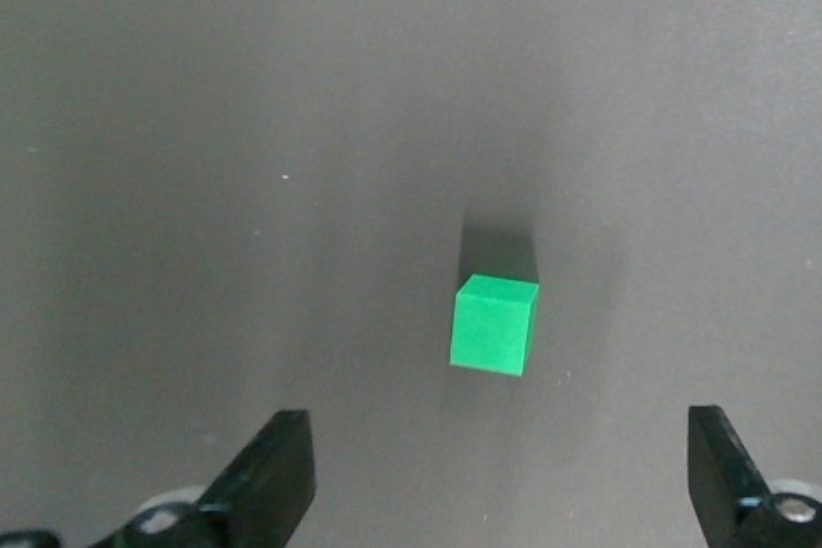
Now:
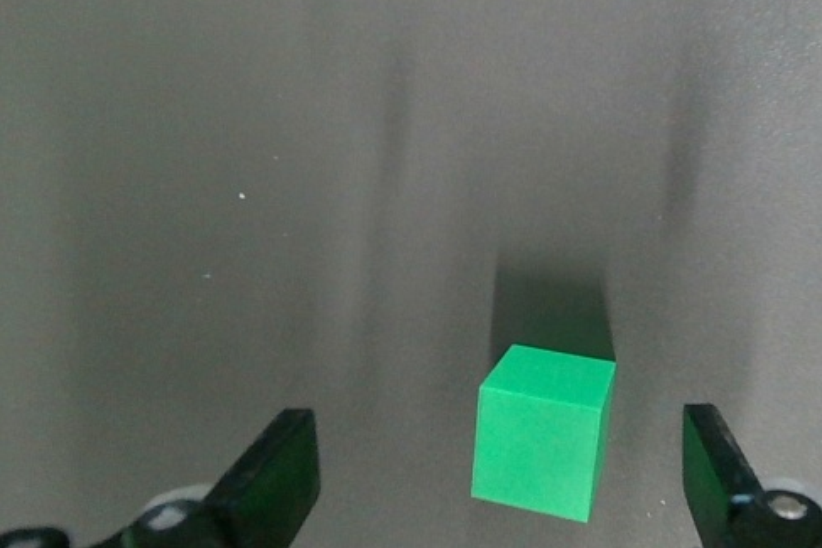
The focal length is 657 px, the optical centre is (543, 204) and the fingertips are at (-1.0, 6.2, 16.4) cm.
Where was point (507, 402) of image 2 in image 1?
[472, 303]
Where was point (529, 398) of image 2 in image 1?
[486, 300]
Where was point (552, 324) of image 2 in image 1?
[499, 258]
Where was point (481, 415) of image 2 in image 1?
[456, 312]
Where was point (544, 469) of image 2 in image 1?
[495, 344]
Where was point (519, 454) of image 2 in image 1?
[480, 336]
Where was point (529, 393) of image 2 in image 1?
[486, 297]
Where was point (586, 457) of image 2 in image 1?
[521, 336]
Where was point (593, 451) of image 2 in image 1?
[525, 331]
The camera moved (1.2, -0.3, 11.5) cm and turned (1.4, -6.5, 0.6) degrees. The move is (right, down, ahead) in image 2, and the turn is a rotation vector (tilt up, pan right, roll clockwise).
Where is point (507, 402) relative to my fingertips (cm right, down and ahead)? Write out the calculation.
Same point in image 1: (472, 303)
Lens distortion: small
Corrected for the turn = (472, 303) rotated by (-1.4, 6.5, -0.6) degrees = (548, 319)
Disparity in y = 319 − 402 = -83 px
Pixels from centre = 319 − 204 = 115 px
Depth = (focal length × move down − pixels from centre × move ahead) ÷ disparity = (657 × (-0.3) − 115 × 11.5) ÷ (-83) = (-197.1 − 1322.5) ÷ (-83) = -1519.6 ÷ (-83) = 18.3 cm
Right of the camera = (x − centre x) × depth ÷ focal length = (507 − 543) × 18.3 ÷ 657 = -1.0 cm
Down from the camera = (y − centre y) × depth ÷ focal length = (402 − 204) × 18.3 ÷ 657 = 5.5 cm
Offset = (right, down, depth) − fingertips = (-1.0, 5.5, 18.3) − (-1.0, 6.2, 16.4) = (0.0, -0.7, 1.9) cm
Between the fingers? no
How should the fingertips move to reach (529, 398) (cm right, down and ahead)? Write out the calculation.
Same point in image 1: (486, 300)
Lens distortion: small
Corrected for the turn = (486, 300) rotated by (-1.4, 6.5, -0.6) degrees = (562, 316)
Disparity in y = 316 − 398 = -82 px
Pixels from centre = 316 − 204 = 112 px
Depth = (focal length × move down − pixels from centre × move ahead) ÷ disparity = (657 × (-0.3) − 112 × 11.5) ÷ (-82) = (-197.1 − 1288) ÷ (-82) = -1485.1 ÷ (-82) = 18.1 cm
Right of the camera = (x − centre x) × depth ÷ focal length = (529 − 543) × 18.1 ÷ 657 = -0.4 cm
Down from the camera = (y − centre y) × depth ÷ focal length = (398 − 204) × 18.1 ÷ 657 = 5.3 cm
Offset = (right, down, depth) − fingertips = (-0.4, 5.3, 18.1) − (-1.0, 6.2, 16.4) = (0.6, -0.9, 1.7) cm
Between the fingers? no
